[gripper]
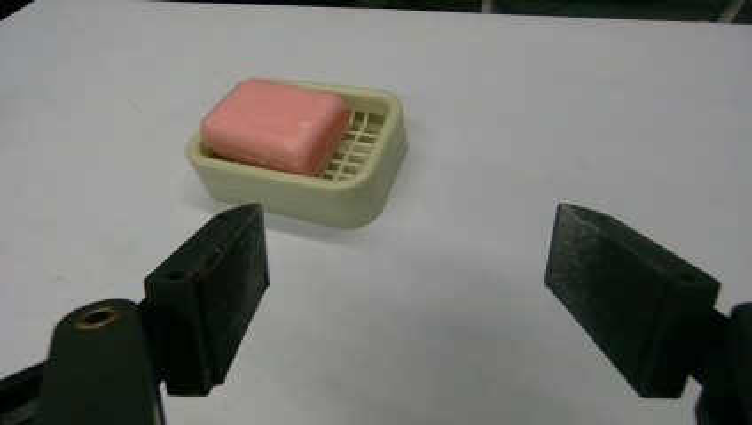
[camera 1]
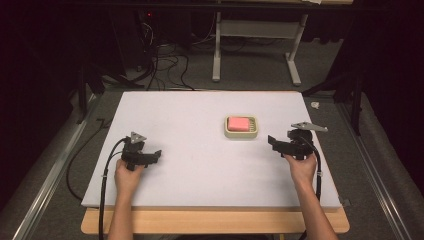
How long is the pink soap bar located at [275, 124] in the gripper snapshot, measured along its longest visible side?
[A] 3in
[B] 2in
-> [A]
